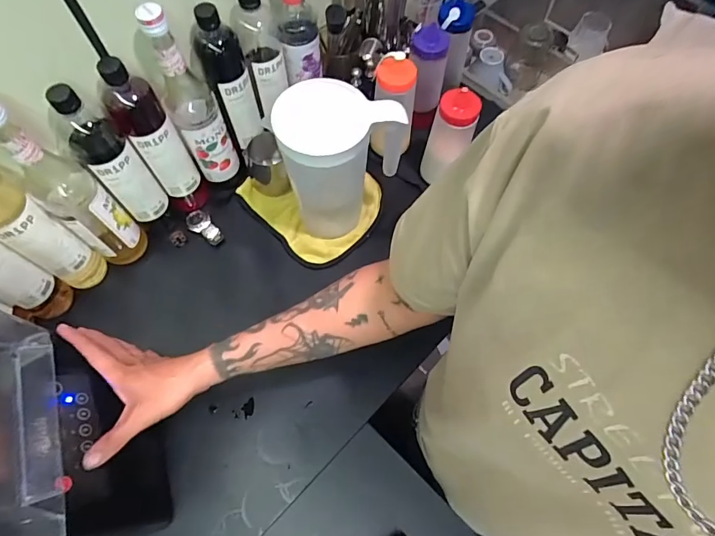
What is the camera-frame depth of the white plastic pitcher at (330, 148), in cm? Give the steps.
Opposite edges: (332, 78), (332, 238)
Real size across the view ≈ 24.1 cm
Apparent size = 238 − 78 = 160 px
Focal length ≈ 430 px
Distance = focal length × real size ÷ apparent size = 430 × 24.1 ÷ 160 = 64.8 cm
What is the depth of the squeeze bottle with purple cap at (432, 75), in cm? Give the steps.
Opposite edges: (428, 24), (428, 128)
Real size across the view ≈ 18.6 cm
Apparent size = 128 − 24 = 104 px
Distance = focal length × real size ÷ apparent size = 430 × 18.6 ÷ 104 = 76.9 cm
